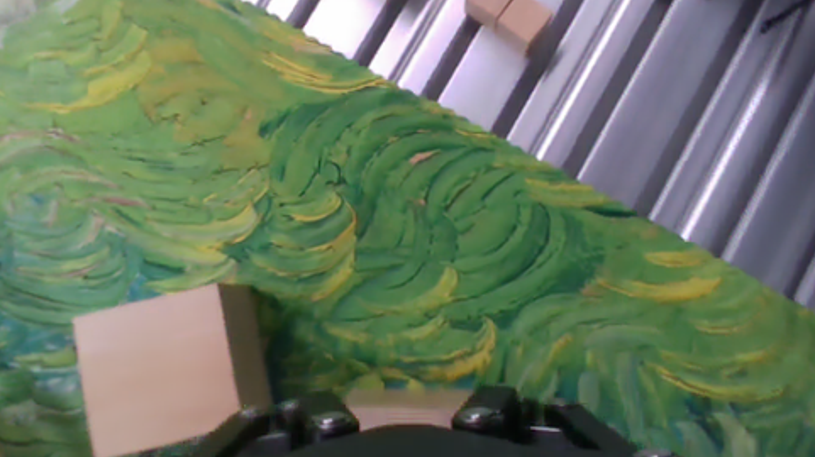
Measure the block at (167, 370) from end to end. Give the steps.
Physical size ≈ 7.6 cm
Opposite edges: (81, 389), (262, 350)
Size in pixels = √((262 - 81)² + (389 - 350)²) = 185 px
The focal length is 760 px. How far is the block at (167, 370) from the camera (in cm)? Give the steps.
Distance from the camera = focal length × physical size / size in pixels = 760 × 7.6 / 185 = 31.2 cm
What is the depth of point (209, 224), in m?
0.377
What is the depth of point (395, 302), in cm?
36.9
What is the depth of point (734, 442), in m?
0.358
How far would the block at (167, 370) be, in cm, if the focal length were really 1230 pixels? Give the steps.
Distance from the camera = focal length × physical size / size in pixels = 1230 × 7.6 / 185 = 50.5 cm
